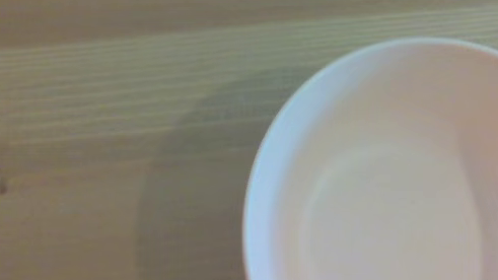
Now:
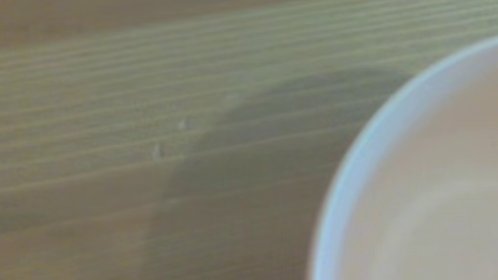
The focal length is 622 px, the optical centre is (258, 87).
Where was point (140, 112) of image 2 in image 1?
[212, 81]
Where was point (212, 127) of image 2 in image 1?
[261, 95]
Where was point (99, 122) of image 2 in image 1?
[184, 86]
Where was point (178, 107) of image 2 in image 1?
[238, 80]
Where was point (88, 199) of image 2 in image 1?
[175, 136]
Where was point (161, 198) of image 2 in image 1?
[224, 140]
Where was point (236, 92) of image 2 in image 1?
[279, 73]
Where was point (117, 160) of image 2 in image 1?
[195, 112]
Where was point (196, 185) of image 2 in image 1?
[248, 133]
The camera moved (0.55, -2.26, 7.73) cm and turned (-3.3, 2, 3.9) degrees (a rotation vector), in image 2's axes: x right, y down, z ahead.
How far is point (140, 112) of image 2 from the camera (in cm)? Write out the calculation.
In image 1: (212, 81)
Lens distortion: small
Corrected for the turn = (212, 81) rotated by (3.3, -2, -3.9) degrees = (188, 49)
Shift in y = 49 - 112 = -63 px
Pixels from centre = 49 - 87 = -38 px
Depth = (focal length * move down - pixels from centre * move ahead) / shift = (622 * (-2.26) - (-38) * 7.73) / (-63) = (-1405.72 - (-293.74)) / (-63) = -1111.98 / (-63) = 17.7 cm
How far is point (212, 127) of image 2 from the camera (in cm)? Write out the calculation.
In image 1: (261, 95)
Lens distortion: small
Corrected for the turn = (261, 95) rotated by (3.3, -2, -3.9) degrees = (239, 60)
Shift in y = 60 - 127 = -67 px
Pixels from centre = 60 - 87 = -27 px
Depth = (focal length * move down - pixels from centre * move ahead) / shift = (622 * (-2.26) - (-27) * 7.73) / (-67) = (-1405.72 - (-208.71)) / (-67) = -1197.01 / (-67) = 17.9 cm
